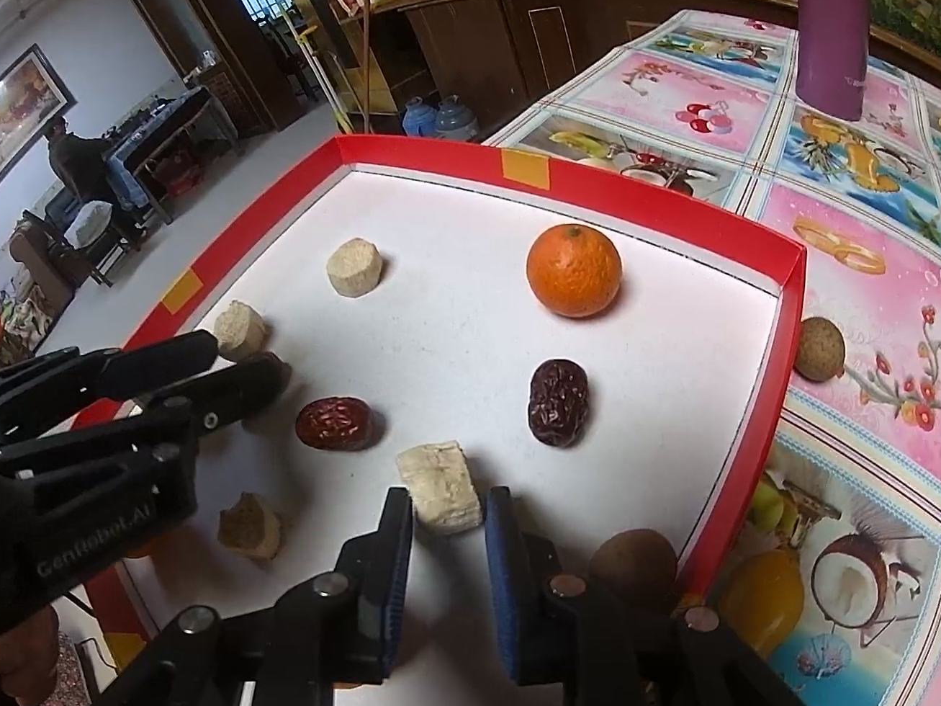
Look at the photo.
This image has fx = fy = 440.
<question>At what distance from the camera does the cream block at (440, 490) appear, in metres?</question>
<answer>I'd say 0.120 m.</answer>
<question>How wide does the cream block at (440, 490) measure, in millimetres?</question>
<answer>Probably around 17 mm.</answer>
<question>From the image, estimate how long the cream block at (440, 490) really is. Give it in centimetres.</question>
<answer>I'd put the cream block at (440, 490) at 2.7 cm.</answer>
